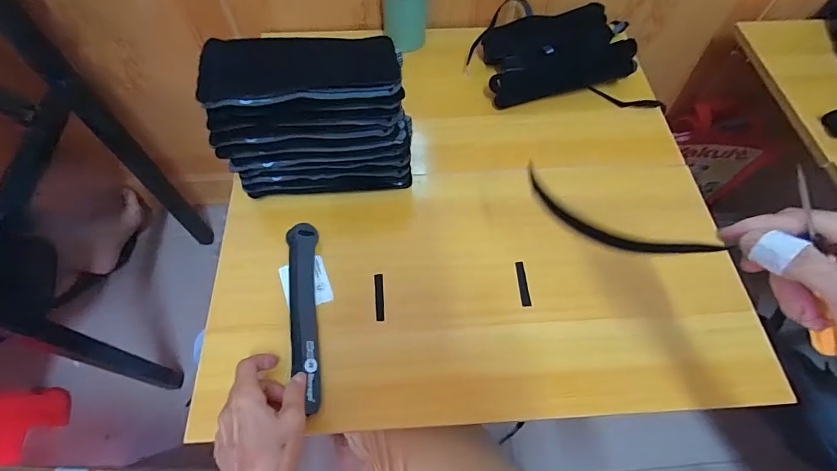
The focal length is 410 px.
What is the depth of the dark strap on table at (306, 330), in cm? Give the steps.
Endpoints: (302, 223), (306, 414)
Actual size ≈ 20.1 cm
Apparent size = √((306 - 302)² + (414 - 223)²) = 191 px
Depth = focal length · actual size / apparent size = 410 · 20.1 / 191 = 43.1 cm
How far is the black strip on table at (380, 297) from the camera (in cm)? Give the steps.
Endpoints: (378, 273), (380, 321)
Actual size ≈ 5.3 cm
Apparent size = √((380 - 378)² + (321 - 273)²) = 48 px
Depth = focal length · actual size / apparent size = 410 · 5.3 / 48 = 45.3 cm
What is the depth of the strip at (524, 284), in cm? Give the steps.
Endpoints: (519, 261), (527, 307)
Actual size ≈ 5.2 cm
Apparent size = √((527 - 519)² + (307 - 261)²) = 47 px
Depth = focal length · actual size / apparent size = 410 · 5.2 / 47 = 45.4 cm
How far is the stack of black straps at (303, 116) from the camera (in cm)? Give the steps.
Endpoints: (205, 122), (411, 122)
Actual size ≈ 23.8 cm
Apparent size = 411 - 205 = 206 px
Depth = focal length · actual size / apparent size = 410 · 23.8 / 206 = 47.4 cm
